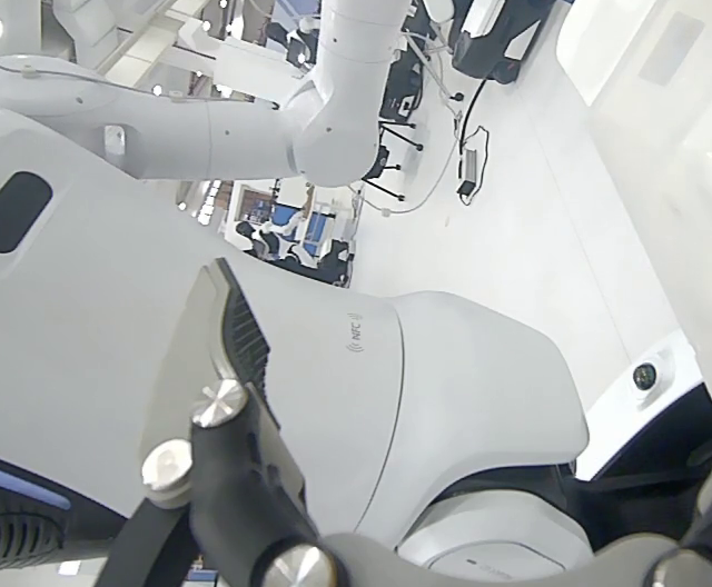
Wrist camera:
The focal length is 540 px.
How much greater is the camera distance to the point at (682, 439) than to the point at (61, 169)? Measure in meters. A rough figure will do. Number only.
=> 0.4
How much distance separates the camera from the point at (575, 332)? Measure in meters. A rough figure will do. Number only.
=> 1.7
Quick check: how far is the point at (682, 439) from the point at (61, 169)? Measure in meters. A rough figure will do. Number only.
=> 0.9
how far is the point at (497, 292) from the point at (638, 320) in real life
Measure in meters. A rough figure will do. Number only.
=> 0.9
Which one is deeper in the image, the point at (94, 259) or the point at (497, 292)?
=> point at (497, 292)
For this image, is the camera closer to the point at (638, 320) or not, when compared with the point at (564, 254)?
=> yep
